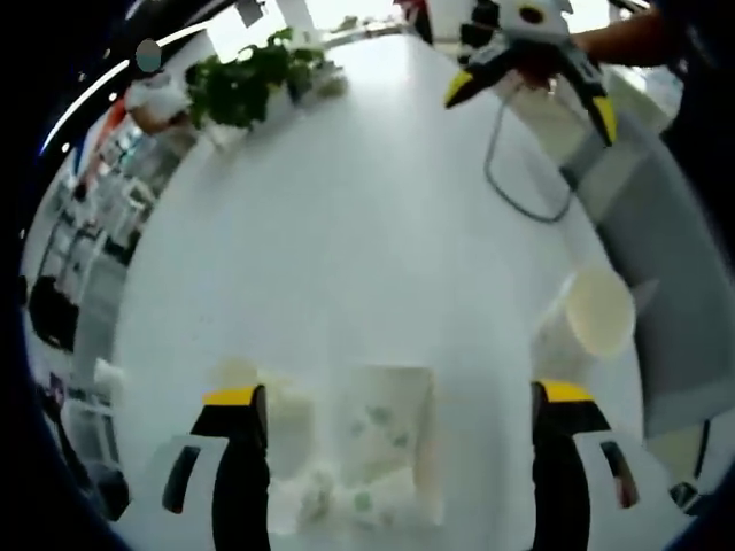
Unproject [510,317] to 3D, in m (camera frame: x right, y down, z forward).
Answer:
(0.119, 0.036, 0.226)

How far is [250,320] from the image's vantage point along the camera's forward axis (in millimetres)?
274

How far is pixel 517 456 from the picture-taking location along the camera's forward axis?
16.8 cm

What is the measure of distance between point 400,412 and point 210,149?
38.14 inches

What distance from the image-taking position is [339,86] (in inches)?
20.13

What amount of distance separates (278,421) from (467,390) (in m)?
0.204

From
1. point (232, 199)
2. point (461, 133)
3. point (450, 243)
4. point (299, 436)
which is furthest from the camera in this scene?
point (232, 199)

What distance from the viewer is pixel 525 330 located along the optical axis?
0.218 metres

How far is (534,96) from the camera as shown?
1.533 metres

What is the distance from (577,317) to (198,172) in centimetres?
92.5

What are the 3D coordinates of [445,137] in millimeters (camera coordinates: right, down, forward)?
(89, -246, 357)

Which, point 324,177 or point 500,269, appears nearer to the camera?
point 500,269

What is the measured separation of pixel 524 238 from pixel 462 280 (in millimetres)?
98

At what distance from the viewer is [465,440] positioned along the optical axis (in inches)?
7.32

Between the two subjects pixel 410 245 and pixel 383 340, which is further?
pixel 410 245

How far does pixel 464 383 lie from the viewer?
209 millimetres

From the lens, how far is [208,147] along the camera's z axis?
0.617 meters

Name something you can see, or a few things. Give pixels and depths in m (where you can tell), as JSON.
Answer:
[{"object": "white table", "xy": [345, 230], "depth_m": 0.305}, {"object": "potted plant", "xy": [247, 86]}, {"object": "dark cable", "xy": [523, 209]}, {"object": "single paper cup", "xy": [592, 316], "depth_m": 0.131}]
